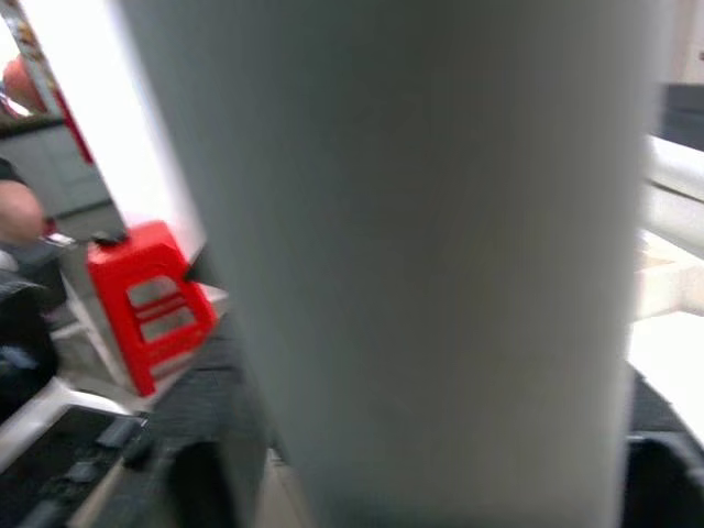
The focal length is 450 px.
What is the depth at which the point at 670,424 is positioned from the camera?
0.207 ft

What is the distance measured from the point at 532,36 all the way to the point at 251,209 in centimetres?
3.0

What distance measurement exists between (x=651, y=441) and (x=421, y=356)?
0.04 m

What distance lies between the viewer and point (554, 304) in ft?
0.15

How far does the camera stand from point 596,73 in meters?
0.04

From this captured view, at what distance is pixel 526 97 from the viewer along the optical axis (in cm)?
3.9

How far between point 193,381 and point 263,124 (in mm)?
47

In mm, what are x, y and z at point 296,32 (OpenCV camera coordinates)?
(-5, -19, 37)

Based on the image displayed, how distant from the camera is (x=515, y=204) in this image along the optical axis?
1.63 inches

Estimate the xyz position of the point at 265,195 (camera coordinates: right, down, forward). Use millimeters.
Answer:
(-9, -6, 45)

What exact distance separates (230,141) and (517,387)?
41 millimetres

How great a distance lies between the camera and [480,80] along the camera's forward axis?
38mm

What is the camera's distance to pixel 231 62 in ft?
0.13

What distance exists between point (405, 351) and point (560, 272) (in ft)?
0.06

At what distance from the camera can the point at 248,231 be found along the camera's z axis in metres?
0.05

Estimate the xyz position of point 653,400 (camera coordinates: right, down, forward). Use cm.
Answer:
(4.4, 2.1, 6.6)

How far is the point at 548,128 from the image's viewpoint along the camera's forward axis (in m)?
0.04
